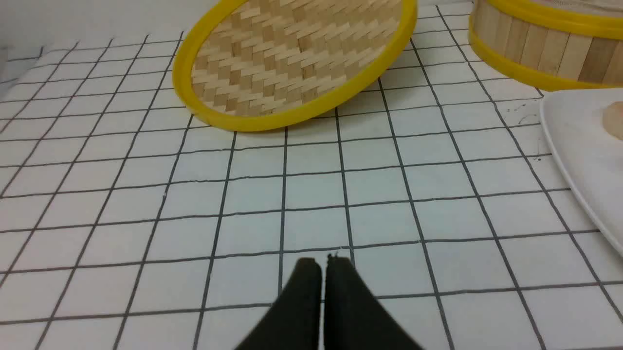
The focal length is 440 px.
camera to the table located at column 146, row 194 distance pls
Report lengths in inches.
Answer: Roughly 14.4 inches from the viewpoint.
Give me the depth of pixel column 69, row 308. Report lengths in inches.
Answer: It's about 11.3 inches away.
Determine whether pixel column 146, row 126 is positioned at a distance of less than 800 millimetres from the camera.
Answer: Yes.
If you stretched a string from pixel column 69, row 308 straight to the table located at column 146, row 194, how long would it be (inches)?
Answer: Looks like 4.2 inches.
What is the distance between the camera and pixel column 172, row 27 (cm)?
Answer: Depth: 59.3 centimetres.
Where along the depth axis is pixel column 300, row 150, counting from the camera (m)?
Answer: Looks like 0.385 metres.
